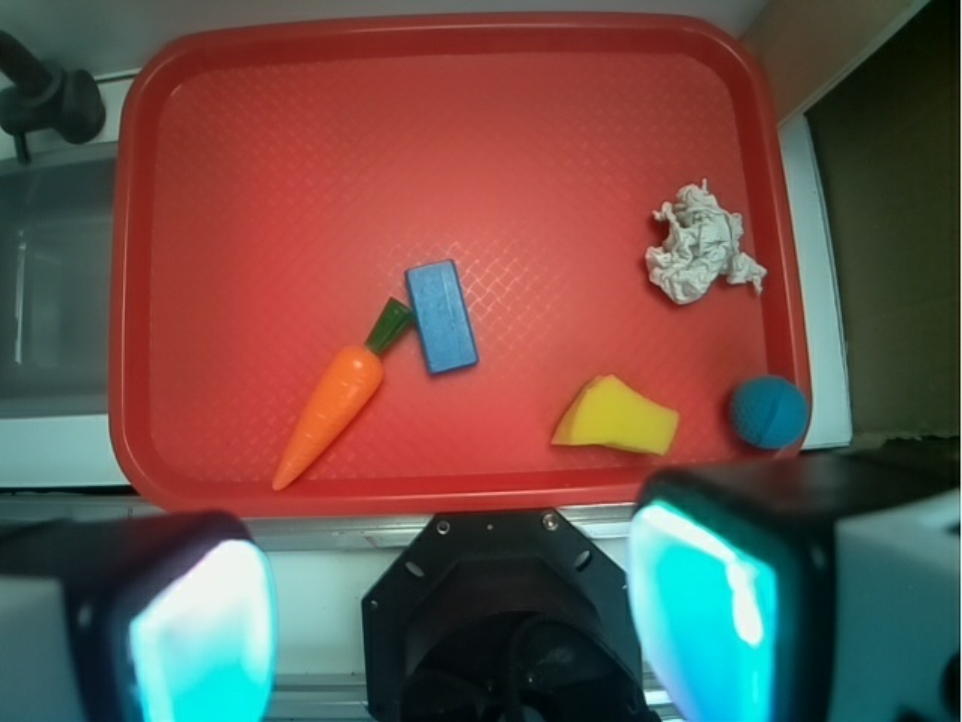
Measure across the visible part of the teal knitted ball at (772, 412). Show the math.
True size ≈ 4.4 cm
Opposite edges: (731, 412), (809, 412)
Size in pixels = 809 − 731 = 78 px
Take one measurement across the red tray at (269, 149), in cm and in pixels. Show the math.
True size ≈ 41.8 cm
Opposite edges: (112, 276), (793, 251)
Size in pixels = √((793 − 112)² + (276 − 251)²) = 681 px
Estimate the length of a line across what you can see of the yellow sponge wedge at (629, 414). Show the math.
True size ≈ 6.5 cm
Opposite edges: (568, 408), (678, 419)
Size in pixels = √((678 − 568)² + (419 − 408)²) = 111 px
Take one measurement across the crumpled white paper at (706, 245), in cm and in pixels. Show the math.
True size ≈ 6.7 cm
Opposite edges: (648, 272), (742, 230)
Size in pixels = √((742 − 648)² + (272 − 230)²) = 103 px
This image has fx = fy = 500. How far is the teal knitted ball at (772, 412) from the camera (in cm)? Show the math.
Distance from the camera = focal length × true size / size in pixels = 500 × 4.4 / 78 = 28.2 cm
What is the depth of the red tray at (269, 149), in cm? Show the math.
Distance from the camera = focal length × true size / size in pixels = 500 × 41.8 / 681 = 30.7 cm
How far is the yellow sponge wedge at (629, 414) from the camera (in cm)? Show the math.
Distance from the camera = focal length × true size / size in pixels = 500 × 6.5 / 111 = 29.3 cm
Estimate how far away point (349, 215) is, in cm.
30.9
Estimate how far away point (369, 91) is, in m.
0.317
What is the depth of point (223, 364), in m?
0.300
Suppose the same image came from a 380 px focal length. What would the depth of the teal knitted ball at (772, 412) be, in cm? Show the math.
Distance from the camera = focal length × true size / size in pixels = 380 × 4.4 / 78 = 21.4 cm
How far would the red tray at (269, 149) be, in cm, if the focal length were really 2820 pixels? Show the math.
Distance from the camera = focal length × true size / size in pixels = 2820 × 41.8 / 681 = 173.1 cm
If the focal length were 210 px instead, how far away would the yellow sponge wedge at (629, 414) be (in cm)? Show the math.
Distance from the camera = focal length × true size / size in pixels = 210 × 6.5 / 111 = 12.3 cm
